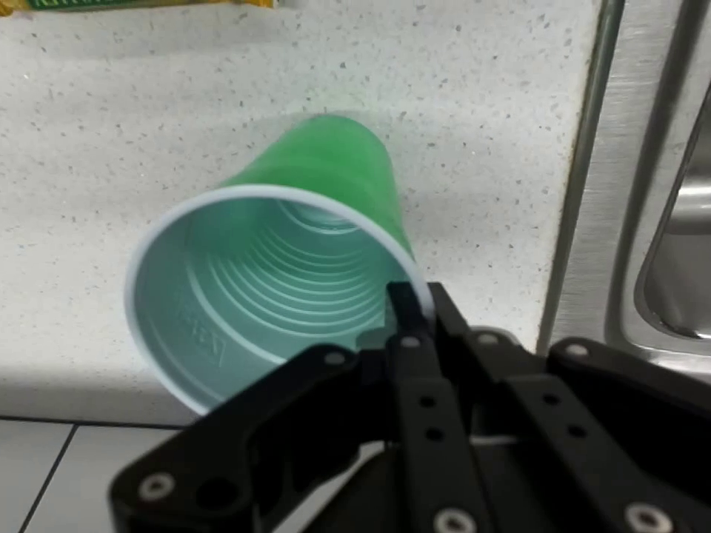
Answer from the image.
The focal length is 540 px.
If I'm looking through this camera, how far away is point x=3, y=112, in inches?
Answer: 10.5
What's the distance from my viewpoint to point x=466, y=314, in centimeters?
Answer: 34.0
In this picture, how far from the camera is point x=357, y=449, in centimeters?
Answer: 12.4
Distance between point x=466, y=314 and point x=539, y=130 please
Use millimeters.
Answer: 129
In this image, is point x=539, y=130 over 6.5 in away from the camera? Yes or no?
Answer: Yes.
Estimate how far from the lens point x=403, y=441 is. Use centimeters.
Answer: 8.6
